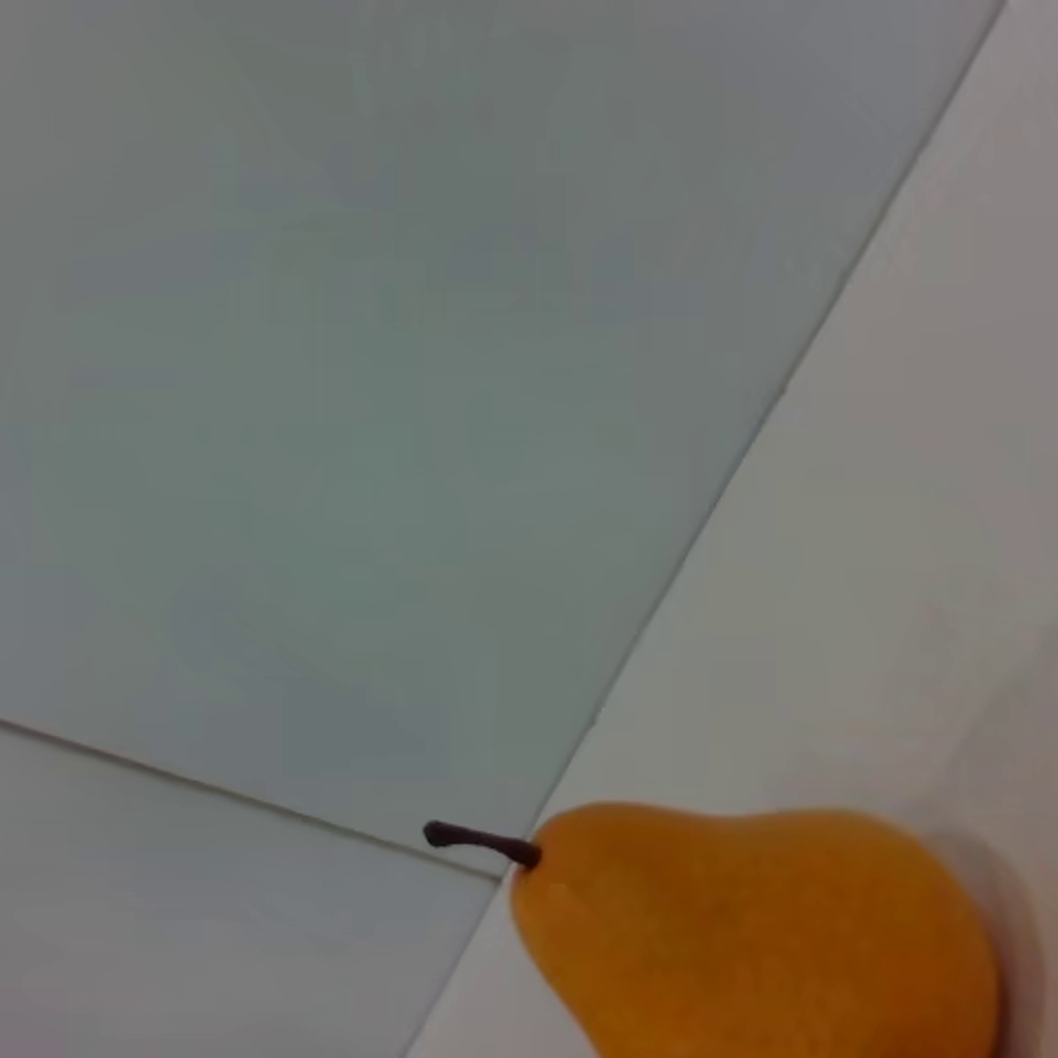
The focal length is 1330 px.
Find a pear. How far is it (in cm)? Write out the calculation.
Position in the image: (761, 929)
Edge pixels: (519, 931), (984, 931)
Span in pixels = 984 - 519 = 465 px
True span ≈ 7.7 cm
Depth = focal length * true span / span in pixels = 1330 * 7.7 / 465 = 22.0 cm
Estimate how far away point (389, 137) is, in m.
0.374
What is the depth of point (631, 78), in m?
0.364
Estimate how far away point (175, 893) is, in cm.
49.9
